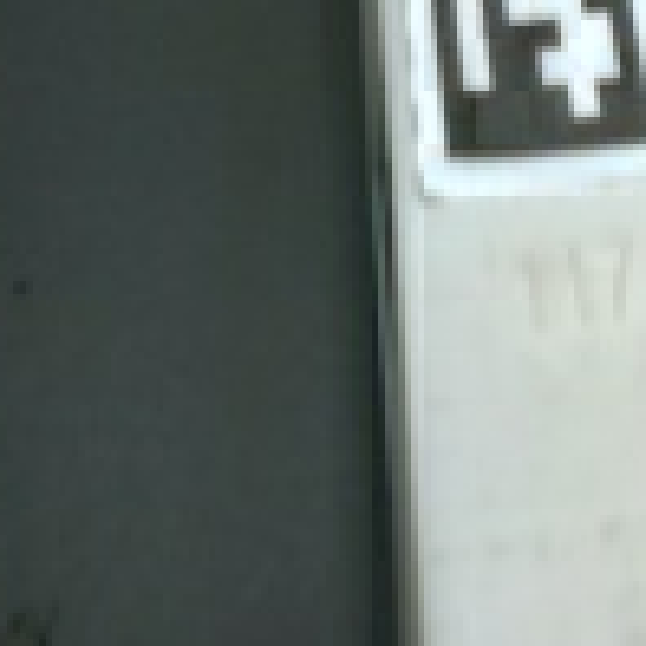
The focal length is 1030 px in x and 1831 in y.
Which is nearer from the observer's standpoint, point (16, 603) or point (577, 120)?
point (577, 120)

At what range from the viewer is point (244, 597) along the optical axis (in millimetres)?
114

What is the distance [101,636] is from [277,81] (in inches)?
1.89

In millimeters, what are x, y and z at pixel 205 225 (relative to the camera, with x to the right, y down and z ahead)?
(-15, -7, 132)

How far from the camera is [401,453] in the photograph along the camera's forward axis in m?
0.084

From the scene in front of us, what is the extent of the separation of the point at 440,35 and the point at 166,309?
0.045 meters

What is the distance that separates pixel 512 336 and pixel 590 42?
0.022 m

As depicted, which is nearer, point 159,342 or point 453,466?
point 453,466

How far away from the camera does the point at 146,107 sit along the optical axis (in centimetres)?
13.9

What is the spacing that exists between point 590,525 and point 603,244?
1.6 cm

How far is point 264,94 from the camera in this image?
0.456 feet

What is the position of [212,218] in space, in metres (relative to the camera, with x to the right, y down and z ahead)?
(-0.014, -0.007, 0.132)

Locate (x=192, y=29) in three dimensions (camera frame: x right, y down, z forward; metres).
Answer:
(-0.018, -0.023, 0.144)

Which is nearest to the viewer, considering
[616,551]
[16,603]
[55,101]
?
[616,551]

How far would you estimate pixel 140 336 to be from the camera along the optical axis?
12.7 cm

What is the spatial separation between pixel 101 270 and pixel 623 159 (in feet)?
0.220

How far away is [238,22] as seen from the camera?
0.144 meters

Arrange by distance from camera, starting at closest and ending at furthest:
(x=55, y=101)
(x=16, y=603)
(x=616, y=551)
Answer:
1. (x=616, y=551)
2. (x=16, y=603)
3. (x=55, y=101)

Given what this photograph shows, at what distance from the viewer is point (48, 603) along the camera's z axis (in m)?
0.116

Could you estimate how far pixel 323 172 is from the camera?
134 mm

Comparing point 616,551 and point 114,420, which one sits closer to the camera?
point 616,551

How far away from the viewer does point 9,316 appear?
0.423 feet
